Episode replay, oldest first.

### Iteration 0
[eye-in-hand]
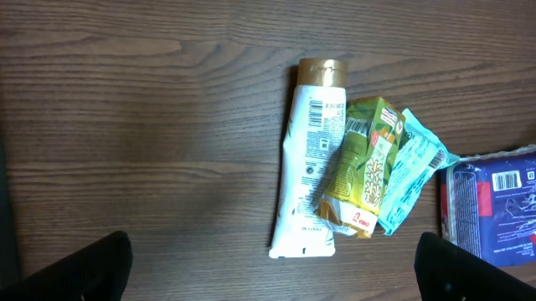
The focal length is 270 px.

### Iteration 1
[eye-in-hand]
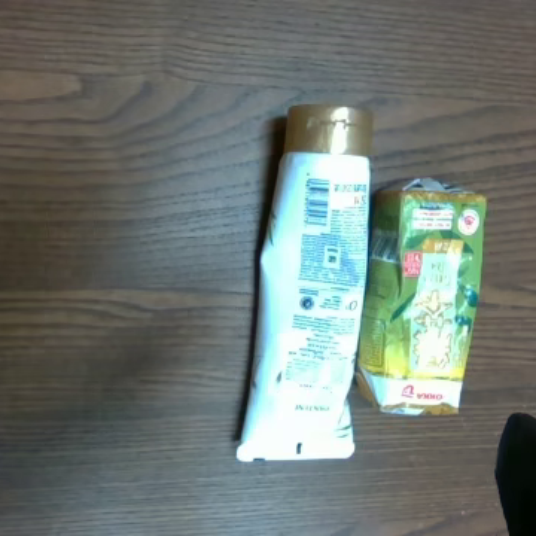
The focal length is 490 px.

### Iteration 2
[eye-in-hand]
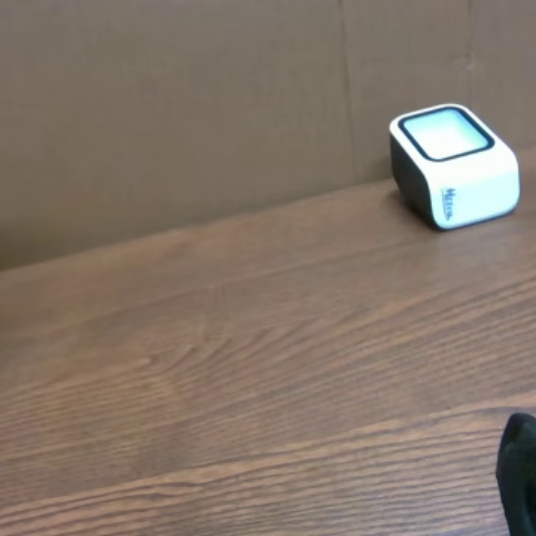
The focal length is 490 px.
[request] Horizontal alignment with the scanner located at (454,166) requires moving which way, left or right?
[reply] Right.
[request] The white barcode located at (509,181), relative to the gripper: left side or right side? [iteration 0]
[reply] Right.
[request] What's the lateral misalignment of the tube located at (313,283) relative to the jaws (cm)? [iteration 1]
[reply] Right 4.3 cm.
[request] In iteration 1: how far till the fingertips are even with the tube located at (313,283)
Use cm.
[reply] About 16.9 cm.
